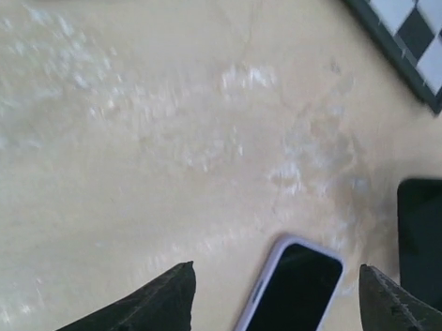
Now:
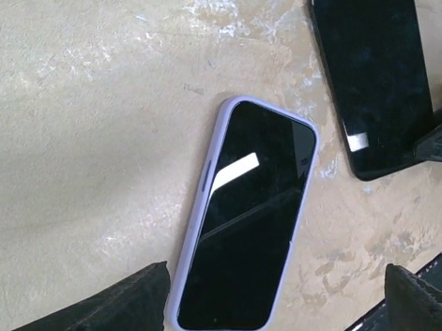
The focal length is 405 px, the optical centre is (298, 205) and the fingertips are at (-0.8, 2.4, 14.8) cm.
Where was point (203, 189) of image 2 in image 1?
[253, 301]
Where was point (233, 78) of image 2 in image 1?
[288, 221]
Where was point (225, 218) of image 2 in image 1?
[265, 323]
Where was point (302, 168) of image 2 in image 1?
[329, 289]
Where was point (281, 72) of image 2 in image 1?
[324, 218]
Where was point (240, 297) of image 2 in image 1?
out of view
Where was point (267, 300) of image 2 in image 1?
out of view
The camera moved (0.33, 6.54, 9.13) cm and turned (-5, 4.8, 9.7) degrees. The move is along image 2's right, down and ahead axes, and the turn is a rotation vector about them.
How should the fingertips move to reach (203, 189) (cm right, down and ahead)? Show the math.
Match in image 1: (253, 301)
Lens distortion: small
With the camera's turn undone = (253, 301) rotated by (5, -4.8, -9.7) degrees = (233, 274)
Shift in y = 274 - 189 = 85 px
Pixels from centre = 274 - 205 = 69 px
Depth = (focal length * move down - pixels from centre * move ahead) / shift = (405 * 6.54 - 69 * 9.13) / 85 = (2648.7 - 629.97) / 85 = 2018.73 / 85 = 23.7 cm
Right of the camera = (x - centre x) * depth / focal length = (203 - 298) * 23.7 / 405 = -5.6 cm
Down from the camera = (y - centre y) * depth / focal length = (189 - 205) * 23.7 / 405 = -0.9 cm
Offset = (right, down, depth) - fingertips = (-5.6, -0.9, 23.7) - (-0.8, 2.4, 14.8) = (-4.8, -3.3, 8.9) cm
Between the fingers? no
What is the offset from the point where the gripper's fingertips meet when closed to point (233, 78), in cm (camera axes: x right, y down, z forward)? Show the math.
Match in image 1: (288, 221)
Lens distortion: small
With the camera's turn undone = (288, 221) rotated by (5, -4.8, -9.7) degrees = (254, 190)
Shift in y = 190 - 78 = 112 px
Pixels from centre = 190 - 205 = -15 px
Depth = (focal length * move down - pixels from centre * move ahead) / shift = (405 * 6.54 - (-15) * 9.13) / 112 = (2648.7 - (-136.95)) / 112 = 2785.65 / 112 = 24.9 cm
Right of the camera = (x - centre x) * depth / focal length = (233 - 298) * 24.9 / 405 = -4.0 cm
Down from the camera = (y - centre y) * depth / focal length = (78 - 205) * 24.9 / 405 = -7.8 cm
Offset = (right, down, depth) - fingertips = (-4.0, -7.8, 24.9) - (-0.8, 2.4, 14.8) = (-3.2, -10.2, 10.1) cm
Between the fingers? no
